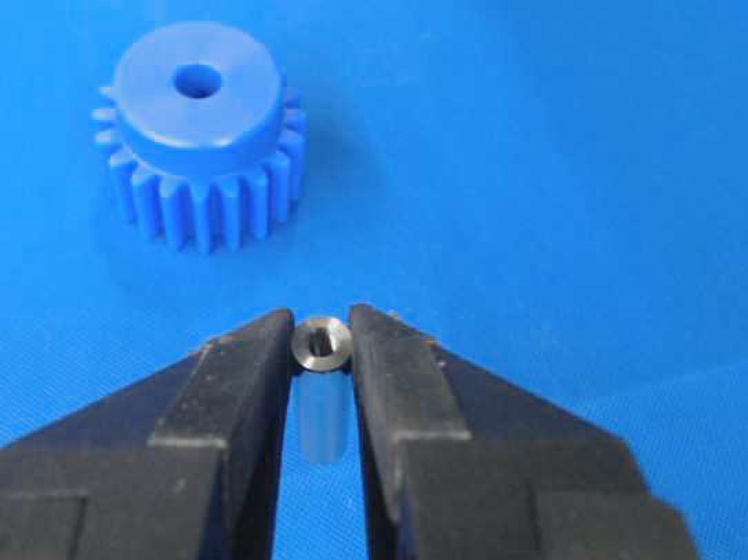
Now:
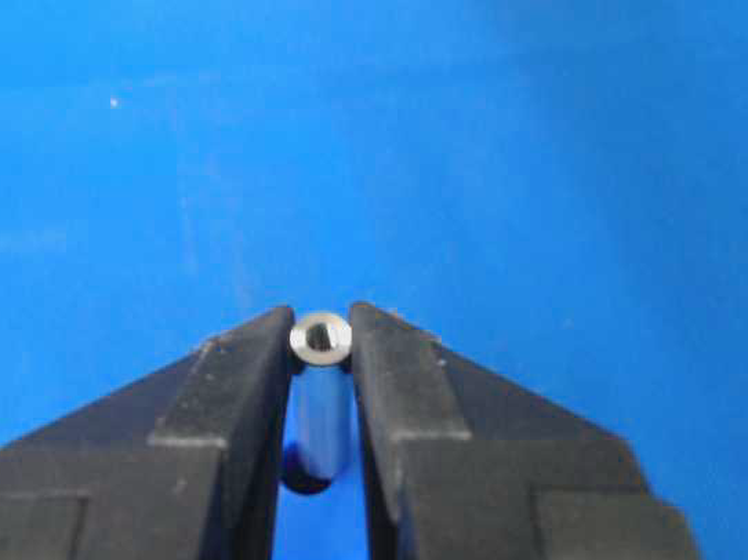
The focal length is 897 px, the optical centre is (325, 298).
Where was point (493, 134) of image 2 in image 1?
out of view
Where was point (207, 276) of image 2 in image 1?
[132, 17]
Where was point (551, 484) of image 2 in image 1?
on the gripper
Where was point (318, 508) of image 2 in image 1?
[208, 106]
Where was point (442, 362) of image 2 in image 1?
on the gripper
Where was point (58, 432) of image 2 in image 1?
on the gripper
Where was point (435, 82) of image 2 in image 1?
out of view
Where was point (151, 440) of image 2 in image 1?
on the gripper
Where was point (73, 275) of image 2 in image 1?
[24, 17]
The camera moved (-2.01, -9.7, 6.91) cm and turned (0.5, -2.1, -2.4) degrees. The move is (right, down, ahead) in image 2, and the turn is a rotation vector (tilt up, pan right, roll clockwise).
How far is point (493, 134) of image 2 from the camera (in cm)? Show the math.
Same point in image 1: out of view, so can't triangulate
Depth ≈ 29.9 cm
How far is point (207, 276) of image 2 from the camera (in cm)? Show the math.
Same point in image 1: (132, 17)
Lens distortion: small
Corrected for the turn = (132, 17) rotated by (-0.5, 2.1, 2.4) degrees = (178, 20)
Disparity in y = 20 − 276 = -256 px
Pixels from centre = 20 − 298 = -278 px
Depth = (focal length × move down − pixels from centre × move ahead) / disparity = (897 × (-9.7) − (-278) × 6.91) / (-256) = (-8700.9 − (-1920.98)) / (-256) = -6779.92 / (-256) = 26.5 cm
